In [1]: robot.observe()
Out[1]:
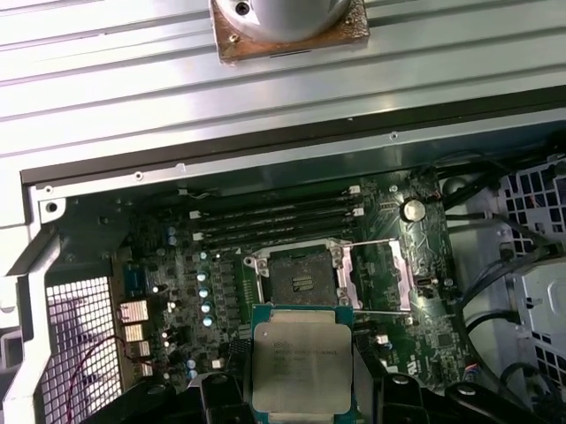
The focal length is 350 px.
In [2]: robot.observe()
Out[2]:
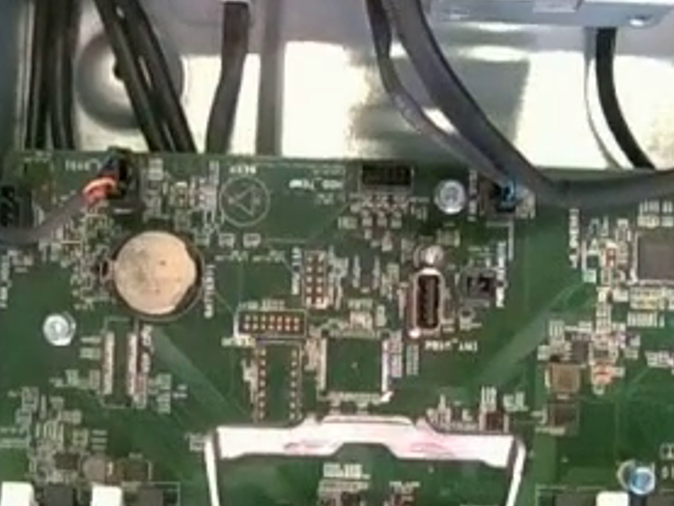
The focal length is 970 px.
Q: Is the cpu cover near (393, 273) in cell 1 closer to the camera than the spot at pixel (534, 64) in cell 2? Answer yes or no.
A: No
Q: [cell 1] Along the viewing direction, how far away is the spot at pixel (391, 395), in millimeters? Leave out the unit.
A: 99
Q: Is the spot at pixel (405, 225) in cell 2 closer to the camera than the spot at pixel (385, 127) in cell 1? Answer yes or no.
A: No
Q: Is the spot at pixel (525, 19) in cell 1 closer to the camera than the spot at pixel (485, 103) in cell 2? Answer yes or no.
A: No
